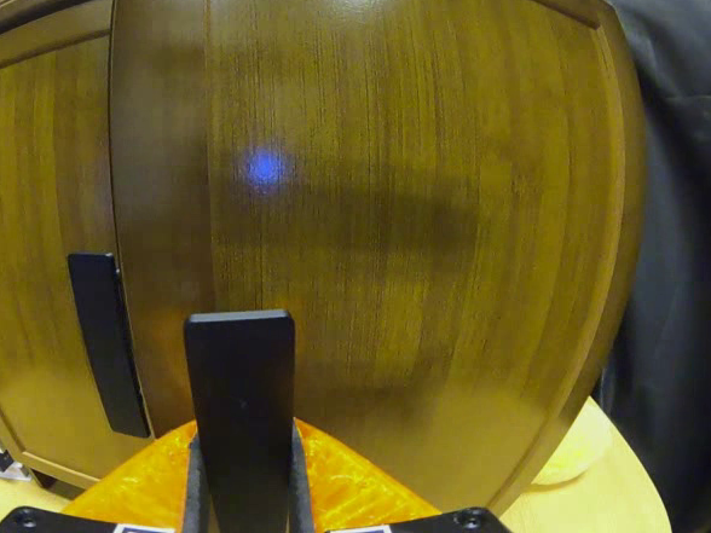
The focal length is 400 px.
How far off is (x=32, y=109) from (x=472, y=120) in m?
0.162

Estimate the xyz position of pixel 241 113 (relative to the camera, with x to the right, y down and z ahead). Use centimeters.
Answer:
(-3.4, -5.6, 11.0)

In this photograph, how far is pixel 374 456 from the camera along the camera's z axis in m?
0.167

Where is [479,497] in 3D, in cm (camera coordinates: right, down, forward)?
(8.7, 15.5, 18.9)

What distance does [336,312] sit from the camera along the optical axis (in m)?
0.138

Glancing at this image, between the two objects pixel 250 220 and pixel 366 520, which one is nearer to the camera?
pixel 366 520

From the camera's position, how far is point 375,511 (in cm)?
7.9

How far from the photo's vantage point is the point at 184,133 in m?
0.105

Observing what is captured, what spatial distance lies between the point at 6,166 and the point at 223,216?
101mm

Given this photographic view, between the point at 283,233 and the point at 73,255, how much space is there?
82 millimetres

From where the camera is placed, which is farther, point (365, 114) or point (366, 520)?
point (365, 114)

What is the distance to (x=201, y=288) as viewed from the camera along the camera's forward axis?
124mm

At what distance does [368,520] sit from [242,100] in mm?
140

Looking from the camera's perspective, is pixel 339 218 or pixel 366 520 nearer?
pixel 366 520

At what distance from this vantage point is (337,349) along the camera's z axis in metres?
0.144

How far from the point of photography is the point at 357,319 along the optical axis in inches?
5.53

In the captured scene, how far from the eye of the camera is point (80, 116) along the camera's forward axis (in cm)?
10.2

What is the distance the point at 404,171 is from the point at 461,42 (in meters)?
0.057

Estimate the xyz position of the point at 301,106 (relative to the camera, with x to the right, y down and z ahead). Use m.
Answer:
(-0.014, -0.057, 0.111)

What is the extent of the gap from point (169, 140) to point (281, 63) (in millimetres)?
45

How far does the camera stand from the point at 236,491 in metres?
0.106
